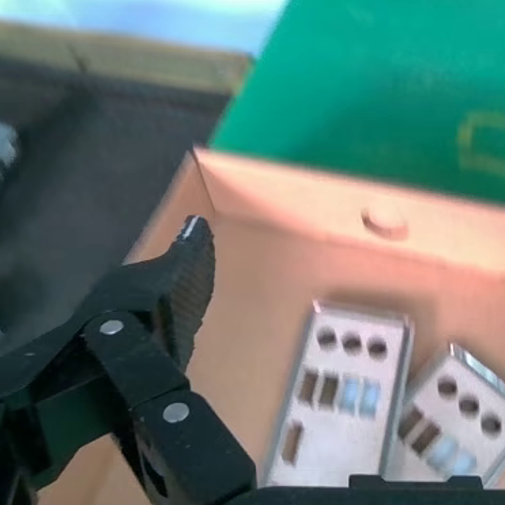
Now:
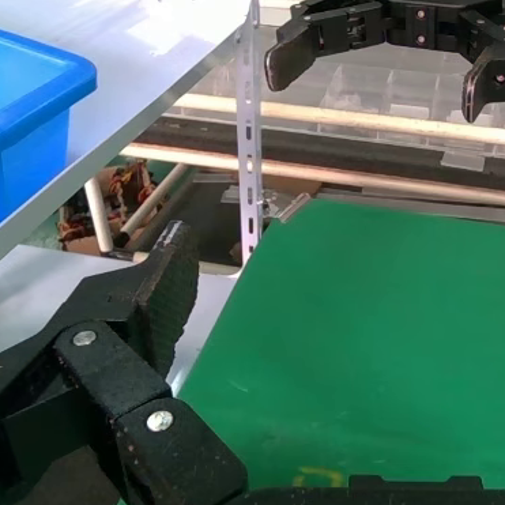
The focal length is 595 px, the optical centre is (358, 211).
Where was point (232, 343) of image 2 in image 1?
out of view
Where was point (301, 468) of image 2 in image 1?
[469, 118]
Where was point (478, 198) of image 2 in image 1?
out of view
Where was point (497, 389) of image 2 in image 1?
out of view
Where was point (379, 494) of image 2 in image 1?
on the gripper
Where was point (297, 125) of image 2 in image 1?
out of view
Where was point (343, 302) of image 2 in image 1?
out of view
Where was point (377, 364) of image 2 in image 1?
out of view
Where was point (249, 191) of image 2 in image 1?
out of view
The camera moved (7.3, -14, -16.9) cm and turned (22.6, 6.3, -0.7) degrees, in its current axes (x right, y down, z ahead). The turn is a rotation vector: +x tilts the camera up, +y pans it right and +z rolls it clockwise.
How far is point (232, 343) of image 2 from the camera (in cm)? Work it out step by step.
Same point in image 1: out of view, so can't triangulate
Estimated depth ~ 61.6 cm
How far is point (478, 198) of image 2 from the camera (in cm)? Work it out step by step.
Same point in image 1: out of view, so can't triangulate
Estimated depth ~ 100.1 cm
